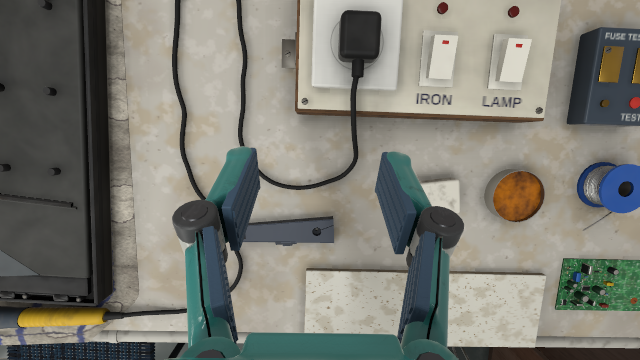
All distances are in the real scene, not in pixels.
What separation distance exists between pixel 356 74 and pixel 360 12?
0.050 meters

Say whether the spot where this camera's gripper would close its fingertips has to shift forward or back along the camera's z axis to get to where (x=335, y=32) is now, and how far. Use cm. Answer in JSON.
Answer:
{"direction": "forward", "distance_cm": 13.1}

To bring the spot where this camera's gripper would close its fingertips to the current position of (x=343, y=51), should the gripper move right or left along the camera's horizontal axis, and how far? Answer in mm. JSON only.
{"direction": "right", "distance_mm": 21}

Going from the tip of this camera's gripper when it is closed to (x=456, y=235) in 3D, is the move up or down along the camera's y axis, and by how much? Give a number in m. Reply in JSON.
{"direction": "down", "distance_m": 0.017}

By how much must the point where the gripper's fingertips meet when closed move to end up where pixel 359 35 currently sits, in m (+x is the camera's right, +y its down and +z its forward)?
(0.035, -0.126, 0.109)

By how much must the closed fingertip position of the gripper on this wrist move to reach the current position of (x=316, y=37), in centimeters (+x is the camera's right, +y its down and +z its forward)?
(-0.3, -13.5, 13.1)

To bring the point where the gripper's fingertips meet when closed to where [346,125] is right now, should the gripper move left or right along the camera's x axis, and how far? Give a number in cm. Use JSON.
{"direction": "right", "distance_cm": 3.1}

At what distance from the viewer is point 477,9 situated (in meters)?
0.277

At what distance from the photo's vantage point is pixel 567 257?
36.1cm

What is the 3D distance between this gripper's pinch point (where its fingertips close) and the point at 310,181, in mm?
201

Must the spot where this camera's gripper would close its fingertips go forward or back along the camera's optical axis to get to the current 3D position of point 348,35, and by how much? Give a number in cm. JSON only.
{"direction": "forward", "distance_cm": 10.9}

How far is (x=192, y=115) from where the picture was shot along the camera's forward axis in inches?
12.70

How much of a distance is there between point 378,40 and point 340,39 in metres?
0.033

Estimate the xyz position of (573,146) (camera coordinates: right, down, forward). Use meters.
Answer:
(0.302, -0.040, 0.340)

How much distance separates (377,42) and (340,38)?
3.2cm

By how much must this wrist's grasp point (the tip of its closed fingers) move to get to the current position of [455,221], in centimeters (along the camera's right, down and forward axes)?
(4.8, 1.3, -3.7)

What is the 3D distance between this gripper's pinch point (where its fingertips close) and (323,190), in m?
0.203

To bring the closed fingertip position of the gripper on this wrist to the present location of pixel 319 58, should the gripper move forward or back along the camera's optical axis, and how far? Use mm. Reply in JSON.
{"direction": "forward", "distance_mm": 134}

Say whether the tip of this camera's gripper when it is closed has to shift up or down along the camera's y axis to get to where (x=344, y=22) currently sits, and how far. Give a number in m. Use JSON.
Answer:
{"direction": "up", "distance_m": 0.137}

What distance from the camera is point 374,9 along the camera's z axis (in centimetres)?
26.6
